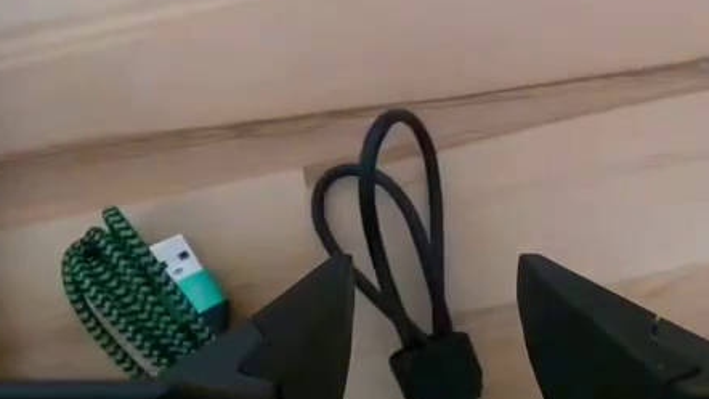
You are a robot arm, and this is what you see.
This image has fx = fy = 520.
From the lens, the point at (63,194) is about 155 millimeters away.
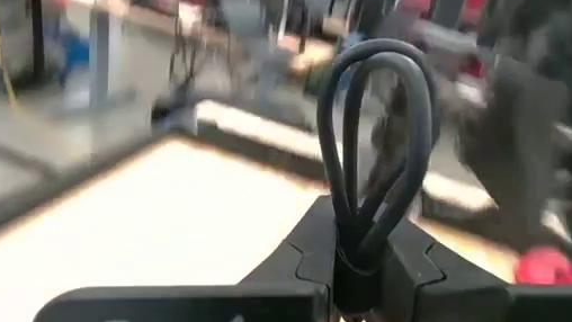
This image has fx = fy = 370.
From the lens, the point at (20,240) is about 380 millimeters away.
